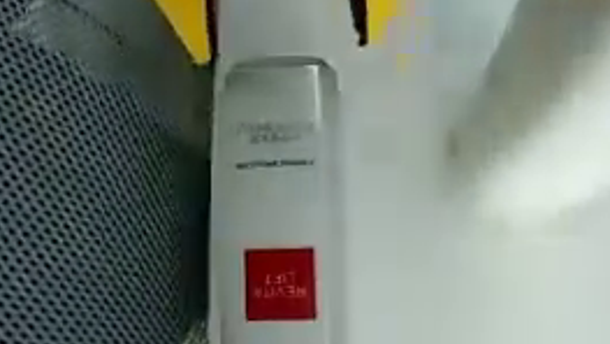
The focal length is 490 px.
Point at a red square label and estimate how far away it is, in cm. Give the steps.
Location: (277, 273)
Edges: (280, 249), (280, 319)
Span in the image = 319 - 249 = 70 px
Physical span ≈ 1.5 cm
Depth = focal length × physical span / span in the image = 490 × 1.5 / 70 = 10.5 cm
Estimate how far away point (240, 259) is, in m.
0.11
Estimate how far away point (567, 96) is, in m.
0.08
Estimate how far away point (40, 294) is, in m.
0.14
